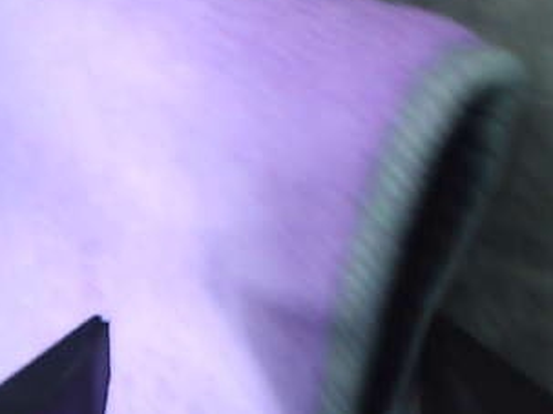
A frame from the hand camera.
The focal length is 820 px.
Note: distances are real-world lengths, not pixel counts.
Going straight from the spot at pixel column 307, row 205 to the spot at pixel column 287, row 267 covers 1.0 centimeters.
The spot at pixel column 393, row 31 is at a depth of 10.7 centimeters.
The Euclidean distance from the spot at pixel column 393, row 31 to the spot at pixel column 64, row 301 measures 10.0 centimeters.
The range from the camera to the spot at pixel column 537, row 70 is 11.1 centimeters.
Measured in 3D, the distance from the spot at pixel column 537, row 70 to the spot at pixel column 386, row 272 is 3.4 centimeters.
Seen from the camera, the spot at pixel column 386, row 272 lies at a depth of 10.6 centimeters.
